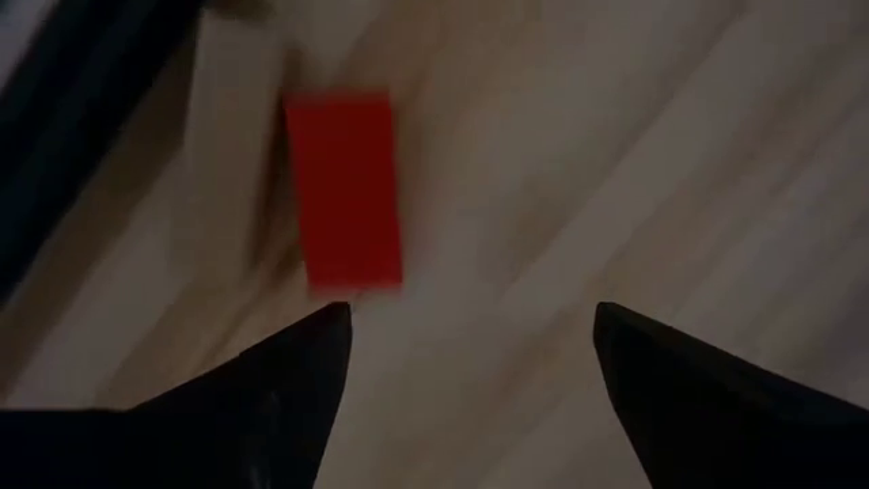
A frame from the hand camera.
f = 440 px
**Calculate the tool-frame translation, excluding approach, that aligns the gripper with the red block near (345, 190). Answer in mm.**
left: 38 millimeters / up: 27 millimeters

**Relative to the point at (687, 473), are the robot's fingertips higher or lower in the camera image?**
higher

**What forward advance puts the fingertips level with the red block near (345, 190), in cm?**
3.3 centimeters

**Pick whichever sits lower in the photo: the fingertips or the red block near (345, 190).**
the fingertips

